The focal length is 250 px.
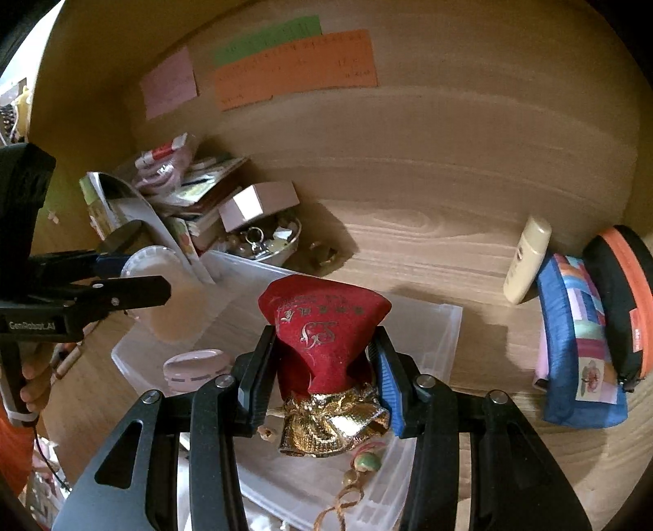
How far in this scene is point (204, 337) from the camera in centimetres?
26.6

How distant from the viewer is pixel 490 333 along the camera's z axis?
0.699 feet

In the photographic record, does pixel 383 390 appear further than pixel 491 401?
Yes

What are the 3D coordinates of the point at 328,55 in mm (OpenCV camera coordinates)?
(6, -214, 182)

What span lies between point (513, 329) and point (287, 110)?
34.5 centimetres

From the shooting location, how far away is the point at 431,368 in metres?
0.182

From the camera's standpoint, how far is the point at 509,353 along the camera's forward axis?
19.1 centimetres

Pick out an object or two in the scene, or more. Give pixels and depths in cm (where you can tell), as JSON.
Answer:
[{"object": "bin", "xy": [444, 326], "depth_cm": 16.7}, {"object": "blue patchwork case", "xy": [579, 343]}, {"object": "red cloth pouch", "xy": [323, 326], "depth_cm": 9.8}, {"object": "cream tube", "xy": [526, 257], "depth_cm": 19.1}, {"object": "black-orange case", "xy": [624, 294]}]

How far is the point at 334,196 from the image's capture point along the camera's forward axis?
296mm

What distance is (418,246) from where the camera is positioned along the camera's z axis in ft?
0.958

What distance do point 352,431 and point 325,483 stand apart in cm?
12.9

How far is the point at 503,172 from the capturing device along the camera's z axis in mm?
190

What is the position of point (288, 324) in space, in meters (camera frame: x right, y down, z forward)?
(-0.014, 0.022, 0.103)

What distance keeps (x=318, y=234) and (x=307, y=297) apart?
0.767 feet

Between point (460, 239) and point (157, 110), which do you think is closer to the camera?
point (460, 239)

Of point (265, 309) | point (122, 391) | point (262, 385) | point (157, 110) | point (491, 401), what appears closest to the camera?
point (491, 401)

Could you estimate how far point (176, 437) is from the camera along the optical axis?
0.199 feet
